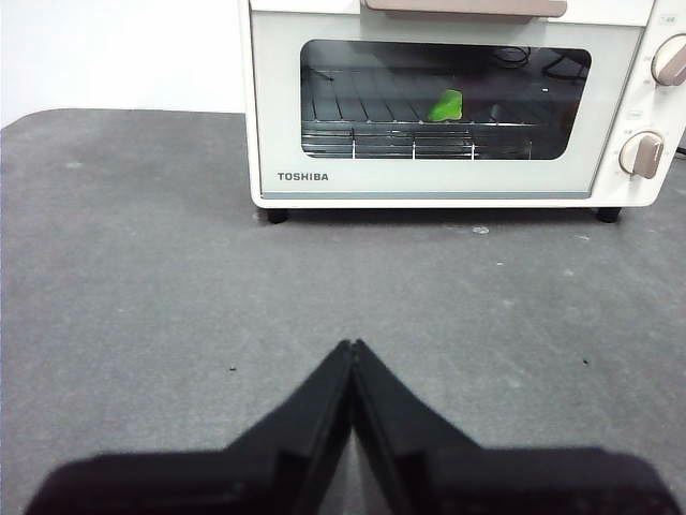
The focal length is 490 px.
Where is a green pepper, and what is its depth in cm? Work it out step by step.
Position in the image: (447, 104)
Endpoints: (445, 90), (445, 120)
Size in the image = 120 - 90 = 30 px
Physical size ≈ 2.3 cm
Depth = focal length * physical size / size in the image = 490 * 2.3 / 30 = 37.6 cm
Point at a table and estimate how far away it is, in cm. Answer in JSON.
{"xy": [130, 279], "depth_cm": 36.1}
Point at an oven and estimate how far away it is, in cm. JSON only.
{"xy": [267, 106], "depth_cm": 36.4}
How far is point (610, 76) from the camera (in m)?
0.381
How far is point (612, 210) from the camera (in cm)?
46.1
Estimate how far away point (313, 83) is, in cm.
36.1
